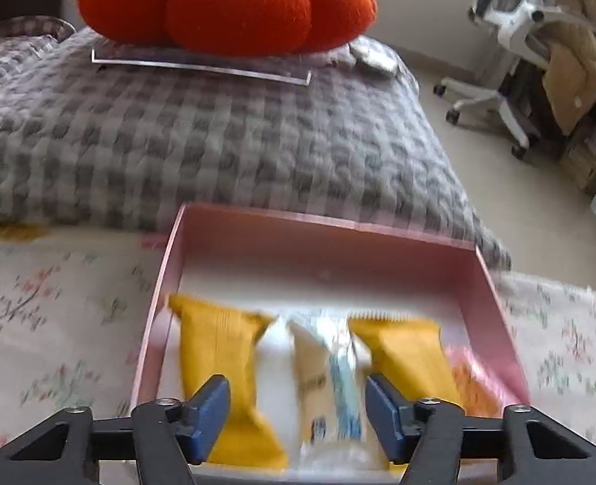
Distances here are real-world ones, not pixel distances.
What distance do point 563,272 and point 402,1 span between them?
1579 mm

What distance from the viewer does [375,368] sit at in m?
0.25

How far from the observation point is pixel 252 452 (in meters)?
0.19

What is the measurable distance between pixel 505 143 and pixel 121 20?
1659 millimetres

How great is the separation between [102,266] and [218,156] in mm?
127

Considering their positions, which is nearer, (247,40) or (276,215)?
(276,215)

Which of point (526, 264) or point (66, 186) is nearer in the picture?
point (66, 186)

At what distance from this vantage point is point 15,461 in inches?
2.30

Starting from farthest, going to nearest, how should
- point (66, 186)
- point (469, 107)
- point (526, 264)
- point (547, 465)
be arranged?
point (469, 107) → point (526, 264) → point (66, 186) → point (547, 465)

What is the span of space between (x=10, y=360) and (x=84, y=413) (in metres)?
0.20

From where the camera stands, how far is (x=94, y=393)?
8.83 inches

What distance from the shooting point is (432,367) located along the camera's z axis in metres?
0.24

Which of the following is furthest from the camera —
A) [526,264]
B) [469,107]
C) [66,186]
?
[469,107]

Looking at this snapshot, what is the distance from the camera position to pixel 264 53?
1.246ft

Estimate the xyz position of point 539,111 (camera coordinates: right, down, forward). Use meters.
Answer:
(1.089, -0.622, 1.584)

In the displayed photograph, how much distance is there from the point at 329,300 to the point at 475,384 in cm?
13.0

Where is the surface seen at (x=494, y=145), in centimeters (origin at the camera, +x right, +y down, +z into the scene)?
(80.8, -41.8, 154.5)

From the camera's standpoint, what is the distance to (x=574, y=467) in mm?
57

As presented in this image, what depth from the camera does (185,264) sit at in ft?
1.02

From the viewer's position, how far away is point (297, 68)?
41.5 cm

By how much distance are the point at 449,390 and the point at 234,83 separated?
1.132ft

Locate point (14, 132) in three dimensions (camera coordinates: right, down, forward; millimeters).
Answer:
(-247, -103, 291)
